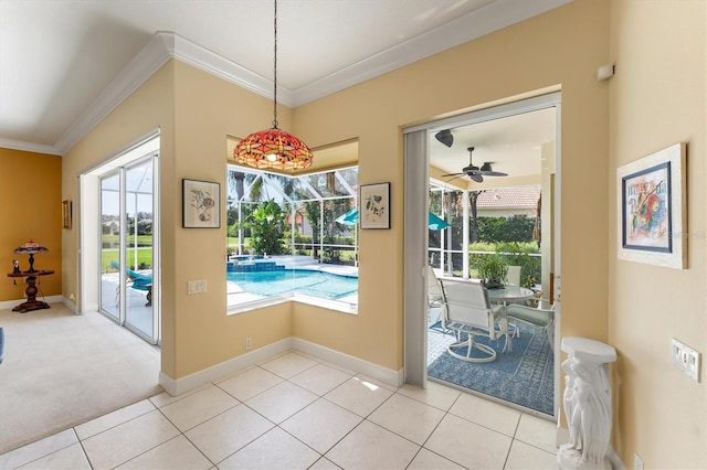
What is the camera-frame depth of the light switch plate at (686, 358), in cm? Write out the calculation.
Opposite edges: (671, 338), (699, 382)
Actual span across the view ~ 20.6 cm
Span in the image = sqrt((699 - 671)**2 + (382 - 338)**2) = 52 px
Focal length ~ 290 px
Distance = focal length * actual span / span in the image = 290 * 20.6 / 52 = 114.9 cm
